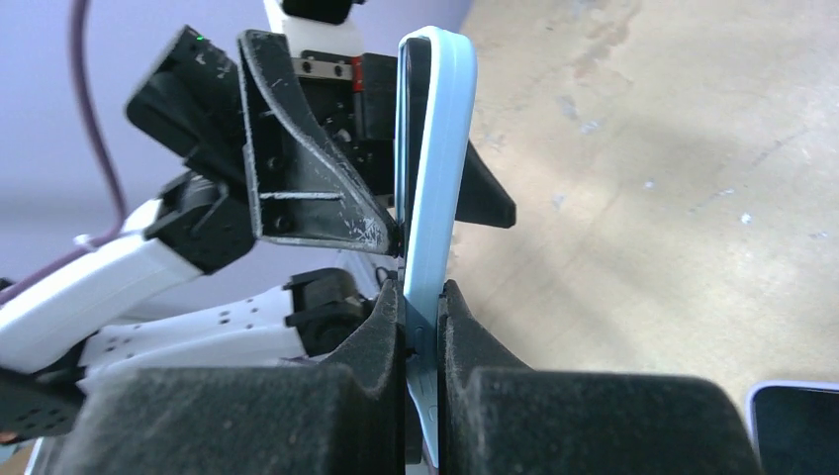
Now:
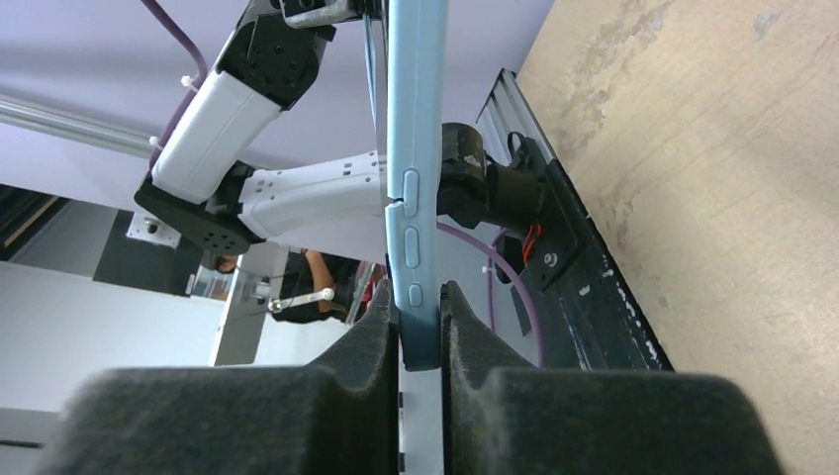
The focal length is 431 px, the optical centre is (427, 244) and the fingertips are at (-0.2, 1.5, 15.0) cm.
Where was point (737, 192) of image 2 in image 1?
[562, 323]
